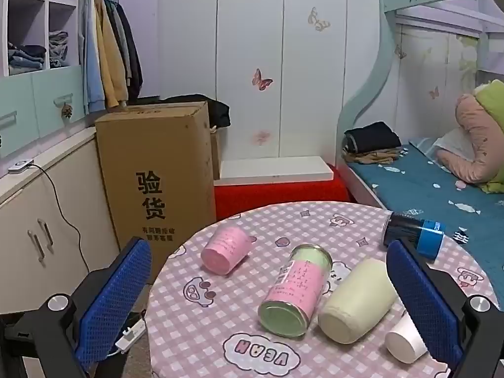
<question>If a box is put right beside the small pink cup located at (228, 245) on its left-hand side in the picture, is it horizontally closer to the white paper cup located at (404, 341) than the small pink cup located at (228, 245) is?</question>
<answer>No</answer>
<question>To make the small pink cup located at (228, 245) bump the white paper cup located at (404, 341) by a sideways shove, should the shove go leftward or rightward, as the camera sees it?</question>
<answer>Rightward</answer>
<question>If a torch held at the camera lights two identical objects, which ends up lit more weakly, the white paper cup located at (404, 341) or the small pink cup located at (228, 245)?</question>
<answer>The small pink cup</answer>
<question>Towing the small pink cup located at (228, 245) and the white paper cup located at (404, 341) away from the lens together, is the small pink cup located at (228, 245) the trailing one?</question>
<answer>No</answer>
